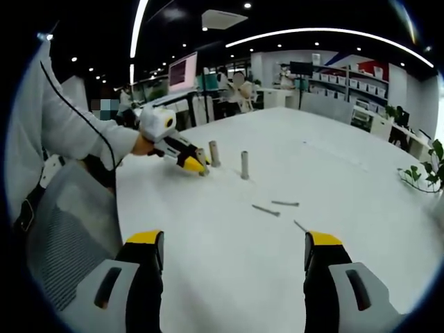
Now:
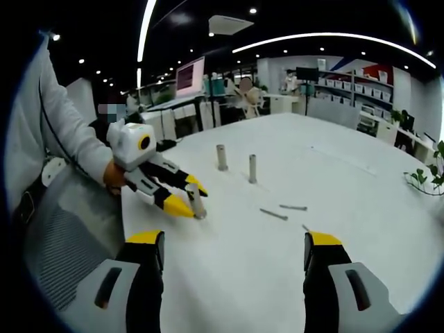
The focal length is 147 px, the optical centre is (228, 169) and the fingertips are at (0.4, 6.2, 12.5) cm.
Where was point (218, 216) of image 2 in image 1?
[212, 213]
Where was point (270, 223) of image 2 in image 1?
[263, 219]
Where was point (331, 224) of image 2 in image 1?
[324, 221]
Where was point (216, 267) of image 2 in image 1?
[211, 264]
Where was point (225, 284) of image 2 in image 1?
[220, 280]
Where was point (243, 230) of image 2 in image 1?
[236, 227]
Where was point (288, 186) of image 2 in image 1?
[280, 182]
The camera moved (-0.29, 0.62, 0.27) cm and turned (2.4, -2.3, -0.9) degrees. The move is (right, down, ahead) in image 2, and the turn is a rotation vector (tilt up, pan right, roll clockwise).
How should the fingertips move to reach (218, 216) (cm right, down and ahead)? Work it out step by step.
In image 1: (212, 213)
Lens distortion: small
Corrected for the turn = (212, 213) rotated by (-2.4, 2.3, 0.9) degrees = (217, 219)
Parallax in y = 219 - 216 = 3 px, too small to triangulate
Depth by eye ≈ 24.6 cm
Right of the camera = (x - centre x) * depth / focal length = (218 - 228) * 24.6 / 147 = -1.7 cm
Down from the camera = (y - centre y) * depth / focal length = (216 - 169) * 24.6 / 147 = 7.9 cm
Offset = (right, down, depth) - fingertips = (-1.7, 7.9, 24.6) - (0.4, 6.2, 12.5) = (-2.1, 1.7, 12.1) cm
Between the fingers? no
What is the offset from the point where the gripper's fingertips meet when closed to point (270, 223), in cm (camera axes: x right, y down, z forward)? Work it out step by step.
In image 1: (263, 219)
Lens distortion: small
Corrected for the turn = (263, 219) rotated by (-2.4, 2.3, 0.9) degrees = (269, 227)
Parallax in y = 227 - 223 = 4 px, too small to triangulate
Depth by eye ≈ 22.1 cm
Right of the camera ≈ 6.9 cm
Down from the camera ≈ 8.7 cm
Offset = (right, down, depth) - fingertips = (6.9, 8.7, 22.1) - (0.4, 6.2, 12.5) = (6.5, 2.5, 9.6) cm
Between the fingers? no
